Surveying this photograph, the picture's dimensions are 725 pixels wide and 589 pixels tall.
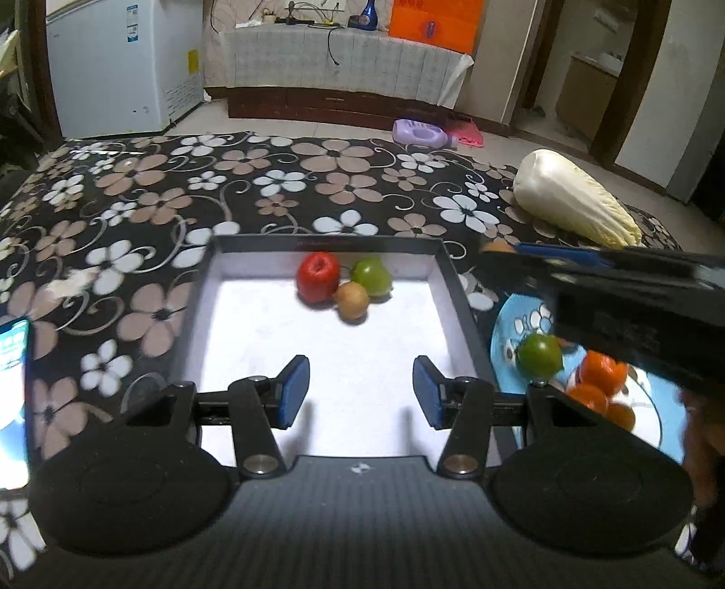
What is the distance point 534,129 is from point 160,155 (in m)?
2.664

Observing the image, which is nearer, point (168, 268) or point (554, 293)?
point (554, 293)

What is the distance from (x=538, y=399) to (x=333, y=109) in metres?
1.755

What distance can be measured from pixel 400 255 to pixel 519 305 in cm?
10.2

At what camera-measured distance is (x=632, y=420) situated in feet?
0.548

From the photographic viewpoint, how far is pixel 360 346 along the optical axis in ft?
0.751

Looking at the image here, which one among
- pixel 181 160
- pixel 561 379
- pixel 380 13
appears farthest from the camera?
pixel 380 13

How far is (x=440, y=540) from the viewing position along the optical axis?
0.133 ft

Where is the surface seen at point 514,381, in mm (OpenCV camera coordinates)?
(108, 68, 215)

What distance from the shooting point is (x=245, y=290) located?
24.8 cm

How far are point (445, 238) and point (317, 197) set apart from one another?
14.0cm

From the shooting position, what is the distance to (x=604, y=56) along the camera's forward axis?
77.75 inches

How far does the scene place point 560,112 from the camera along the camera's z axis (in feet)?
8.751

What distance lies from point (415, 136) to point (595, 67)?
2.321 metres

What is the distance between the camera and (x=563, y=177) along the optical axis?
1.080 feet

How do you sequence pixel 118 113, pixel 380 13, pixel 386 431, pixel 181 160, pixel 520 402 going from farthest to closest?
pixel 380 13 → pixel 118 113 → pixel 181 160 → pixel 386 431 → pixel 520 402

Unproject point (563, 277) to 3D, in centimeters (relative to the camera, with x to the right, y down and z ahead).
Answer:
(6.3, -0.2, 9.2)

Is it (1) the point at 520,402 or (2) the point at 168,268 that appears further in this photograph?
(2) the point at 168,268

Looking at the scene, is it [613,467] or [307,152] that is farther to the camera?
[307,152]

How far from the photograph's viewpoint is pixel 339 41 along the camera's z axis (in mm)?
1283

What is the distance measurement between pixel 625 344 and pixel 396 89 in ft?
5.600

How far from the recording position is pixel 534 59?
1.552 m

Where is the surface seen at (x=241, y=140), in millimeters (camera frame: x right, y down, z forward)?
(-168, -203, 424)
